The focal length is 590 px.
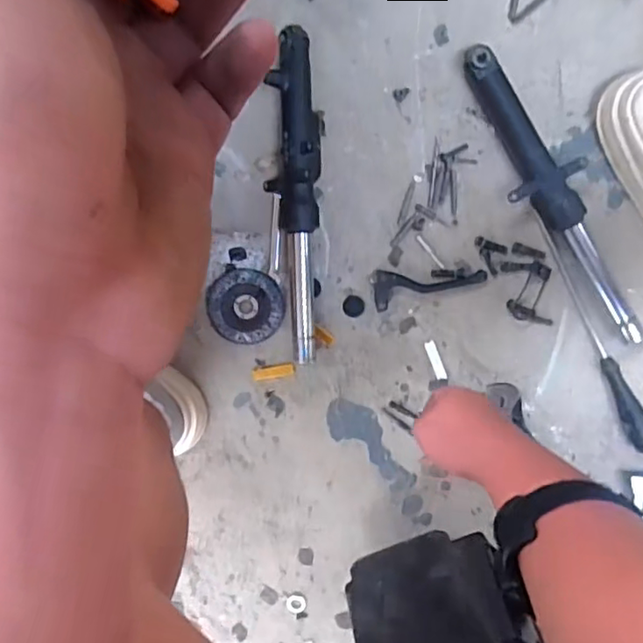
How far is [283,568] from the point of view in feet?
2.342

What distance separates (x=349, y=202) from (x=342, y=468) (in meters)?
0.311

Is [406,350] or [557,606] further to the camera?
[406,350]

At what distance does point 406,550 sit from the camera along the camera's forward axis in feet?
2.108

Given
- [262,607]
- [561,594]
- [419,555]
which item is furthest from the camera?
[262,607]

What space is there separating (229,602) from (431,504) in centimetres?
27.2

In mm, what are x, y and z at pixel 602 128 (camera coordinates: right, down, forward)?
(306, -211, 645)

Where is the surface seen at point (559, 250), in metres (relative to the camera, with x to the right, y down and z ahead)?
(0.266, -0.080, 0.660)

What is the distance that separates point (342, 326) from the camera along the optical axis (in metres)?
0.688

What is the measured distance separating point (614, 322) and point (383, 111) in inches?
13.69

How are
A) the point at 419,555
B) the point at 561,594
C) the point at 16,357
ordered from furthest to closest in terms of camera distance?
the point at 419,555 → the point at 561,594 → the point at 16,357

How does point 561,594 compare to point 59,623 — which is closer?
point 59,623

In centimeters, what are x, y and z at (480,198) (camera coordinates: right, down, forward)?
(18.0, -13.9, 66.8)

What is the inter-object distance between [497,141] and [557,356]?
0.253 metres

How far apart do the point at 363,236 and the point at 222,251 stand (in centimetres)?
16.3

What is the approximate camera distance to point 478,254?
0.669 meters

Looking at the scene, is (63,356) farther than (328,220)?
No

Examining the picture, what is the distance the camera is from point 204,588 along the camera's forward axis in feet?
2.358

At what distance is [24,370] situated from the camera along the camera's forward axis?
110 mm

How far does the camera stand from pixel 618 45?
0.650 meters

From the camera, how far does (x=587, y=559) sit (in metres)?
0.302

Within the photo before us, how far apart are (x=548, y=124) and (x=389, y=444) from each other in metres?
0.406

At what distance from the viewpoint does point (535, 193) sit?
64.9 centimetres
